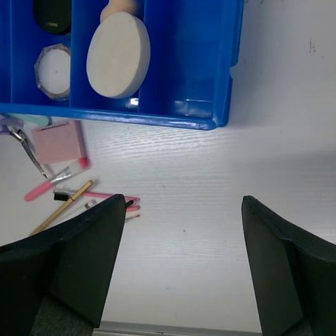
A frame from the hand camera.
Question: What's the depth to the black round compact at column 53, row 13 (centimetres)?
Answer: 33.8

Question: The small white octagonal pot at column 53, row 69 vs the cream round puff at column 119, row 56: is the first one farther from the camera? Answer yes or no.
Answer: Yes

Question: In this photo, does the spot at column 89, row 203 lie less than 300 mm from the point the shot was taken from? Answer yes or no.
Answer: No

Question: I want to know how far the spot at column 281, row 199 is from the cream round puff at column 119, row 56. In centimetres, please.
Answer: 23.5

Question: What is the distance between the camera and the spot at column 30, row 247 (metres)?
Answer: 0.081

